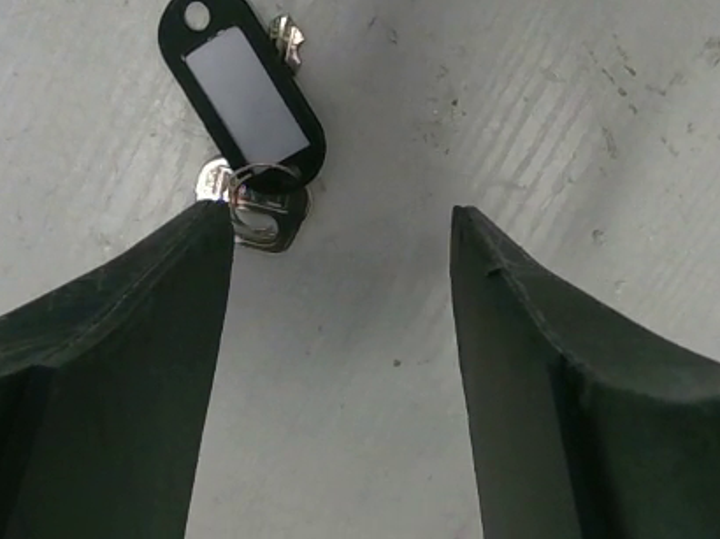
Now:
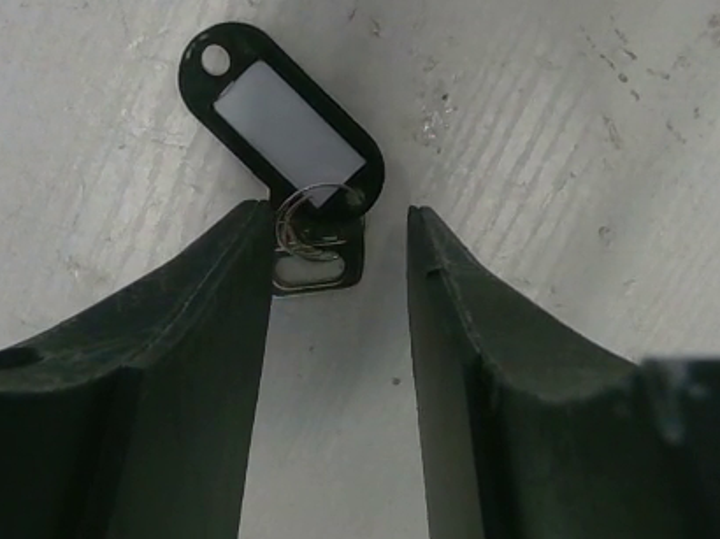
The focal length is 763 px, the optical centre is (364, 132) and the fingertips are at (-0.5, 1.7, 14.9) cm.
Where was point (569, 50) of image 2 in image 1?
[573, 64]
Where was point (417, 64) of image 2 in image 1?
[430, 70]
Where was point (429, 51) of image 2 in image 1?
[442, 59]
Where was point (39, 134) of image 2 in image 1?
[77, 120]
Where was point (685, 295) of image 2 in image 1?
[671, 297]
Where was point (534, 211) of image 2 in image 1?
[533, 212]
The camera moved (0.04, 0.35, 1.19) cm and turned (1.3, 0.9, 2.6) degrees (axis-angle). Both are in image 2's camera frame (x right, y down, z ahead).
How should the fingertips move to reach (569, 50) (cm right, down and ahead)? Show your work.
Match in image 1: (573, 64)
Lens distortion: small
With the camera's turn undone = (573, 64) rotated by (-1.3, -0.9, -2.6) degrees = (557, 73)
Disparity in y = 73 - 50 = 23 px
Pixels from centre = 73 - 132 = -59 px
Depth = (focal length * move down - pixels from centre * move ahead) / disparity = (763 * 0.35 - (-59) * 1.19) / 23 = (267.05 - (-70.21)) / 23 = 337.26 / 23 = 14.7 cm
Right of the camera = (x - centre x) * depth / focal length = (569 - 364) * 14.7 / 763 = 3.9 cm
Down from the camera = (y - centre y) * depth / focal length = (50 - 132) * 14.7 / 763 = -1.6 cm
From the fingertips = (right, down, depth) - fingertips = (3.9, -1.6, 14.7) - (-0.5, 1.7, 14.9) = (4.4, -3.3, -0.2) cm
Would closing now pinch that exact spot? no
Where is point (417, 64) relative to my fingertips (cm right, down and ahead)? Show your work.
Match in image 1: (430, 70)
Lens distortion: small
With the camera's turn undone = (430, 70) rotated by (-1.3, -0.9, -2.6) degrees = (415, 85)
Disparity in y = 85 - 64 = 21 px
Pixels from centre = 85 - 132 = -47 px
Depth = (focal length * move down - pixels from centre * move ahead) / disparity = (763 * 0.35 - (-47) * 1.19) / 21 = (267.05 - (-55.93)) / 21 = 322.98 / 21 = 15.4 cm
Right of the camera = (x - centre x) * depth / focal length = (417 - 364) * 15.4 / 763 = 1.1 cm
Down from the camera = (y - centre y) * depth / focal length = (64 - 132) * 15.4 / 763 = -1.4 cm
From the fingertips = (right, down, depth) - fingertips = (1.1, -1.4, 15.4) - (-0.5, 1.7, 14.9) = (1.6, -3.1, 0.5) cm
Would closing now pinch that exact spot? no
